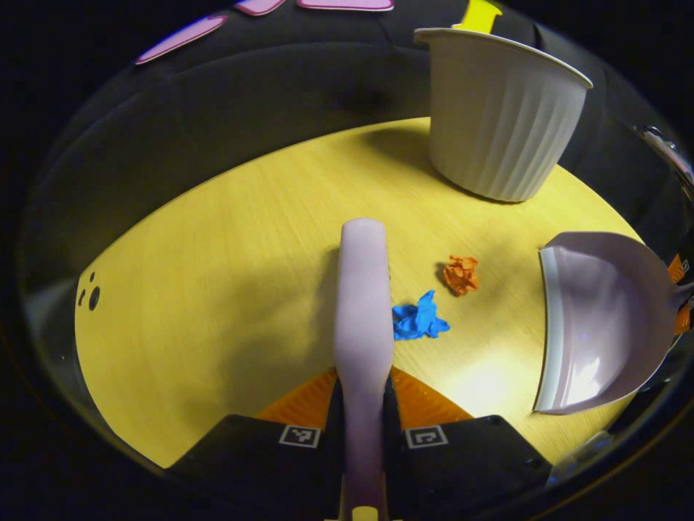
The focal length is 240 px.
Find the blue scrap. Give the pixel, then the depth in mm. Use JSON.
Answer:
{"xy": [417, 320], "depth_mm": 143}

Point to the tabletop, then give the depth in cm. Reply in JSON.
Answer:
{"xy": [224, 289], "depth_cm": 20.8}

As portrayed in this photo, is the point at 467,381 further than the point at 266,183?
No

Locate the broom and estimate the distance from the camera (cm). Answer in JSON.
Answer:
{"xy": [364, 304], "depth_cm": 12.2}

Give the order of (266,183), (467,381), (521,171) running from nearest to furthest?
(467,381) < (521,171) < (266,183)

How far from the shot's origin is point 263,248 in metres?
0.23

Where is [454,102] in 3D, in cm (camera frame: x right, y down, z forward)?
(10.9, -19.1, 16.9)

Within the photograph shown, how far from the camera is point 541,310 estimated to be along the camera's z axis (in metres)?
0.16

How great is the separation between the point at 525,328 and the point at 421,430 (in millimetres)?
167

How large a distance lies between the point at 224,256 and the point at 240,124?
9.25 inches

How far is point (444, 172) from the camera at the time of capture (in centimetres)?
27.3

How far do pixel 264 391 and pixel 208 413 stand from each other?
70 mm

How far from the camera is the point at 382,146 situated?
34.2 centimetres

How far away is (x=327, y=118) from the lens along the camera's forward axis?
0.34m

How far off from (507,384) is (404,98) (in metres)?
0.53

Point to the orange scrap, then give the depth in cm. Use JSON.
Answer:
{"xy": [460, 275], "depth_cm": 17.3}

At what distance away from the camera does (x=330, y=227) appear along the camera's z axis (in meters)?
0.24

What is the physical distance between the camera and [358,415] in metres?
0.09

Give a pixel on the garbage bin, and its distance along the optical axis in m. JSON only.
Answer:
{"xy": [498, 123], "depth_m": 0.152}

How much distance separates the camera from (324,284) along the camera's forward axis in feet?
0.67

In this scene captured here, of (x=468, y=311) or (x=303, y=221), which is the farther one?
(x=303, y=221)

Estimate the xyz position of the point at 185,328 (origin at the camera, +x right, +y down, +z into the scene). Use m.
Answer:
(-0.166, 0.076, 0.185)
